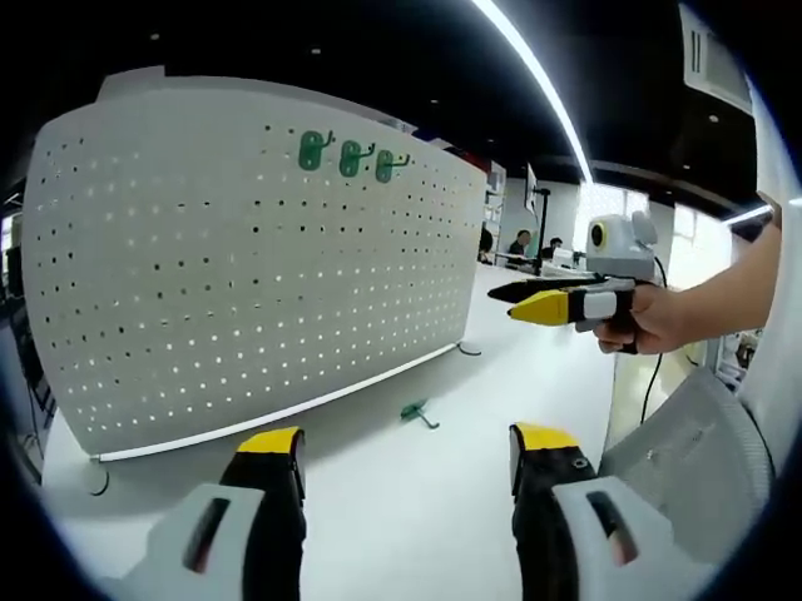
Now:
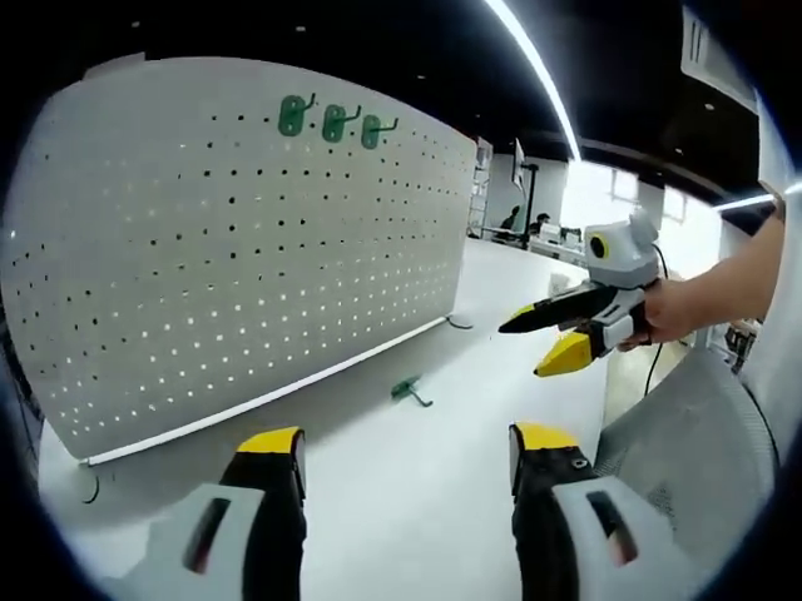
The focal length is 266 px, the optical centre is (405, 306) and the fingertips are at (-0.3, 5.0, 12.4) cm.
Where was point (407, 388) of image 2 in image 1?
[416, 411]
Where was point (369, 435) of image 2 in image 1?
[377, 452]
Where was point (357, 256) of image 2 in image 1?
[371, 284]
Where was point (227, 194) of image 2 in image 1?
[251, 224]
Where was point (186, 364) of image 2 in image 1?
[207, 377]
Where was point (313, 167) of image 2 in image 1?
[331, 200]
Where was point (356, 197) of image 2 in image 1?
[371, 228]
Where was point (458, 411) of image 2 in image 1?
[464, 432]
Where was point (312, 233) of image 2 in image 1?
[329, 262]
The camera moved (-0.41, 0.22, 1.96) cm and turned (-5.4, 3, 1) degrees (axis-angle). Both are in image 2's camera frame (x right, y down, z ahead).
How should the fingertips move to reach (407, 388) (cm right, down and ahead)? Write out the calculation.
Match in image 1: (416, 411)
Lens distortion: small
Corrected for the turn = (416, 411) rotated by (5.4, -3, -1) degrees = (403, 383)
Parallax in y = 383 - 388 = -5 px, too small to triangulate
Estimated depth ~ 33.2 cm
Right of the camera ~ 0.4 cm
Down from the camera ~ 10.6 cm
Offset = (right, down, depth) - fingertips = (0.4, 10.6, 33.2) - (-0.3, 5.0, 12.4) = (0.7, 5.6, 20.8) cm
Between the fingers? no
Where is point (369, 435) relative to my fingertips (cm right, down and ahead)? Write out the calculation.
Match in image 1: (377, 452)
Lens distortion: too large to triangulate
Estimated depth ~ 26.2 cm
Right of the camera ~ -3.9 cm
Down from the camera ~ 13.9 cm
Offset = (right, down, depth) - fingertips = (-3.9, 13.9, 26.2) - (-0.3, 5.0, 12.4) = (-3.6, 8.9, 13.8) cm
Between the fingers? no
